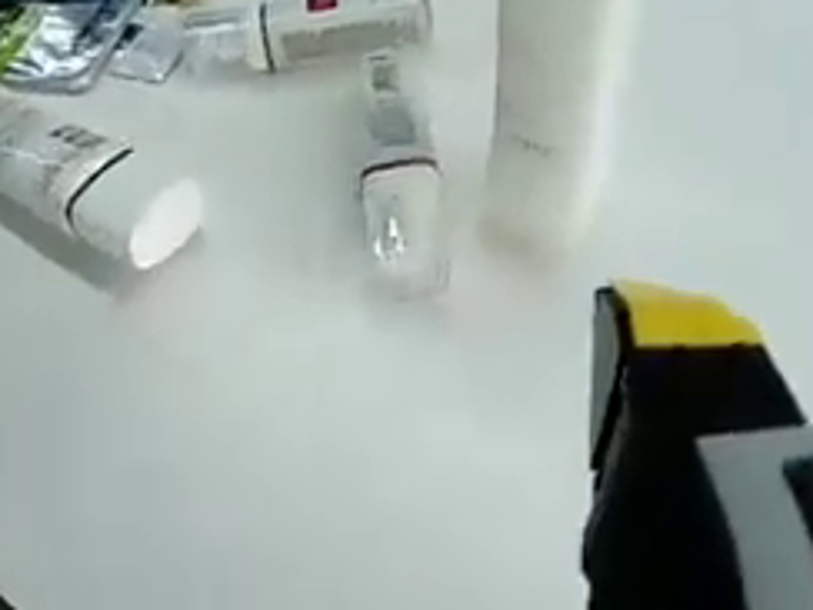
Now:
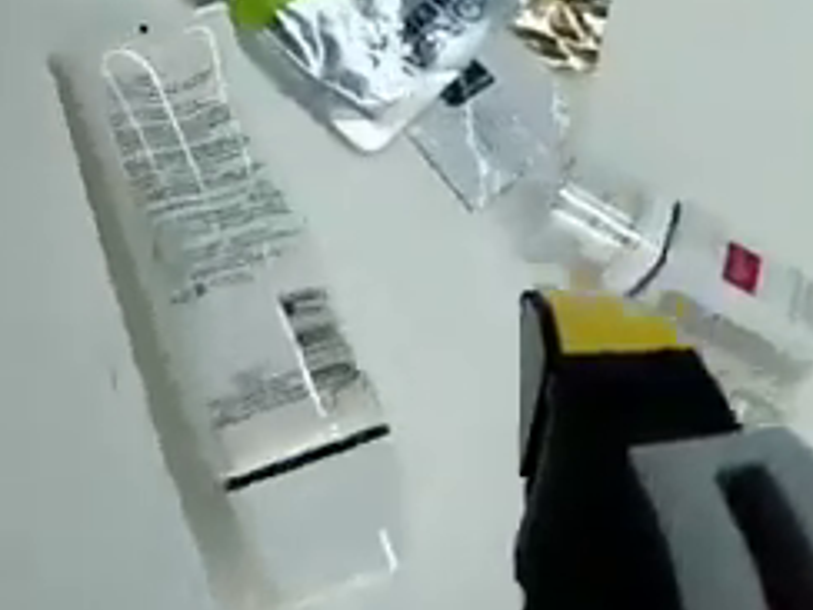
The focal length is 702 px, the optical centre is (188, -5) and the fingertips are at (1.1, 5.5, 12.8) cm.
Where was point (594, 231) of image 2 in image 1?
[219, 40]
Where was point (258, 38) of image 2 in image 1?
[3, 78]
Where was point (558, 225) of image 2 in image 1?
[200, 53]
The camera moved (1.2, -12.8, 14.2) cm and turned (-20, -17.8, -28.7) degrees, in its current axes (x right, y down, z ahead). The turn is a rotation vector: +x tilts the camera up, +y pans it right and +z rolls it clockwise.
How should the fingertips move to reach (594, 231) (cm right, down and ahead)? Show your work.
Same point in image 1: (219, 40)
Lens distortion: too large to triangulate
Depth ≈ 17.2 cm
Right of the camera ≈ 11.9 cm
Down from the camera ≈ 6.9 cm
From the fingertips = (right, down, depth) - fingertips = (11.9, 6.9, 17.2) - (1.1, 5.5, 12.8) = (10.8, 1.4, 4.4) cm
If I closed now, would that point be between the fingertips? no
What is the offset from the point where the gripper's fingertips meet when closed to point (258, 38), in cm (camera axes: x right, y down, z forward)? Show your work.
Same point in image 1: (3, 78)
Lens distortion: small
With the camera's turn undone = (3, 78) rotated by (20, 17.8, 28.7) degrees = (261, -207)
Disparity in y = -207 - 38 = -245 px
Pixels from centre = -207 - (-5) = -202 px
Depth = (focal length × move down - pixels from centre × move ahead) / disparity = (702 × (-12.8) - (-202) × 14.2) / (-245) = (-8985.6 - (-2868.4)) / (-245) = -6117.2 / (-245) = 25.0 cm
Right of the camera = (x - centre x) × depth / focal length = (258 - 188) × 25.0 / 702 = 2.5 cm
Down from the camera = (y - centre y) × depth / focal length = (38 - (-5)) × 25.0 / 702 = 1.5 cm
From the fingertips = (right, down, depth) - fingertips = (2.5, 1.5, 25.0) - (1.1, 5.5, 12.8) = (1.4, -4.0, 12.2) cm
If I closed now, would that point be between the fingertips? no
